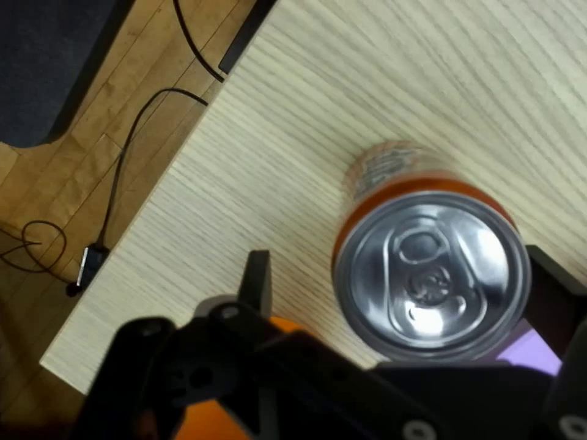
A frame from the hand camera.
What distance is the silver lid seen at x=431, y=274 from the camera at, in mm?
The camera is 125 mm from the silver lid seen at x=431, y=274.
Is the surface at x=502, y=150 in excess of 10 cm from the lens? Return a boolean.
True
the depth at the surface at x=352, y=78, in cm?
Around 21.4 cm.
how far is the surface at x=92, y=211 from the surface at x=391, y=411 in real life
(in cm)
Around 111.6 cm.
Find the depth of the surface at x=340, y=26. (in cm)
20.9 cm.
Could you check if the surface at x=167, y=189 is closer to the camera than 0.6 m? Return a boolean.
True
